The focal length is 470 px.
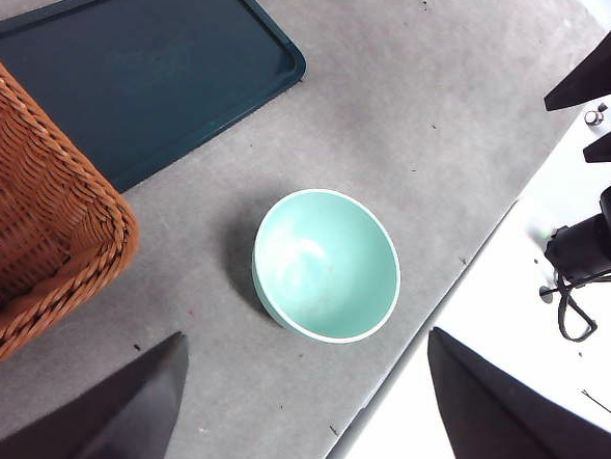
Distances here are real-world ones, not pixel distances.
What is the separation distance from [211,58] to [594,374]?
500 mm

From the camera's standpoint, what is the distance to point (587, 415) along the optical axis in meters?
0.465

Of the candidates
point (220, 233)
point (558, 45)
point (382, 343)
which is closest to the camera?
point (220, 233)

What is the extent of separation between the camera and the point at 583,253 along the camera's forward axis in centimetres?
48.4

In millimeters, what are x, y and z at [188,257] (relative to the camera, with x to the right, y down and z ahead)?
(-91, 21, 365)

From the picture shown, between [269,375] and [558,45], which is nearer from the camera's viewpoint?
[269,375]

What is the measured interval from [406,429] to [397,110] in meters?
0.327

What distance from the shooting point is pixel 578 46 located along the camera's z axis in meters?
0.750

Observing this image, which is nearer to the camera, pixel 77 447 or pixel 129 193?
pixel 77 447

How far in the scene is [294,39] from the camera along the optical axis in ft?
1.636

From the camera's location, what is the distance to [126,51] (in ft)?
1.334

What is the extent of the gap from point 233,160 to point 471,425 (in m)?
0.348

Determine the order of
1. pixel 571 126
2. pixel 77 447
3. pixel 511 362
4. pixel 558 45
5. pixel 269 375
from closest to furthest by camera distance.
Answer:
pixel 77 447 → pixel 269 375 → pixel 511 362 → pixel 571 126 → pixel 558 45

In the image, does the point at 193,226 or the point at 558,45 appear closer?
the point at 193,226

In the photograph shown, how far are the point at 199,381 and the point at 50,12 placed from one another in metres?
0.319

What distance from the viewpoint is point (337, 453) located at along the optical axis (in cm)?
35.6

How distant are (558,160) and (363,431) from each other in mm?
445

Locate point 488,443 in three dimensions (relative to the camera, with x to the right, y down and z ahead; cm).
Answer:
(3.4, 4.0, 8.9)

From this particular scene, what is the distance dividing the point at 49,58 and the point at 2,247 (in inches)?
6.35

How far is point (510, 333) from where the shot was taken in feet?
1.526

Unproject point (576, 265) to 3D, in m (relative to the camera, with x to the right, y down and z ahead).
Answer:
(0.284, 0.038, 0.495)

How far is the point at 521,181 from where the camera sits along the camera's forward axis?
1.854 feet

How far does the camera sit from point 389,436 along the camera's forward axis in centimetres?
37.6
